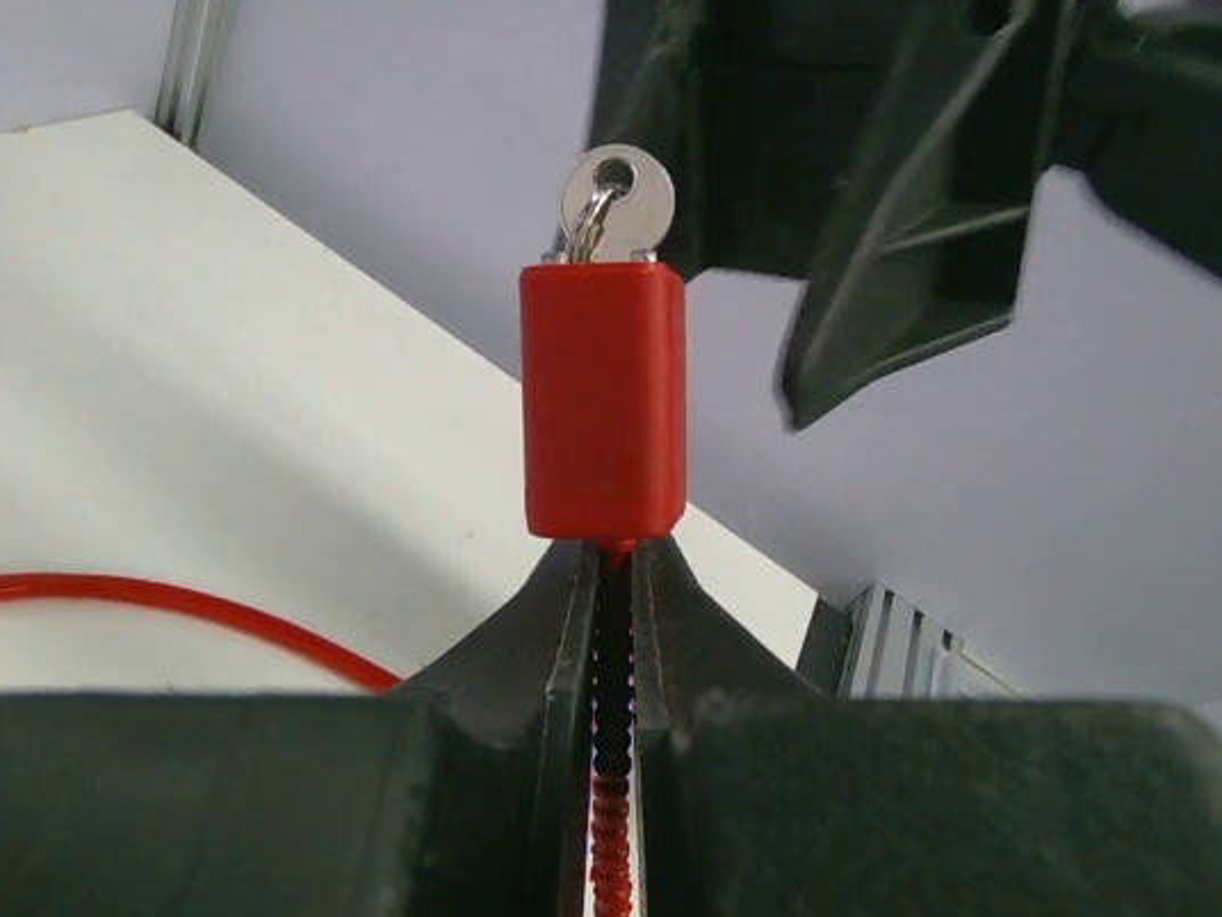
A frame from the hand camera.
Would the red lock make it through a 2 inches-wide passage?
Yes

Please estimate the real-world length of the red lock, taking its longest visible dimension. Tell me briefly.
1.2 inches end to end.

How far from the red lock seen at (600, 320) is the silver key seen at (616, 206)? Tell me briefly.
It's about 0.7 inches.

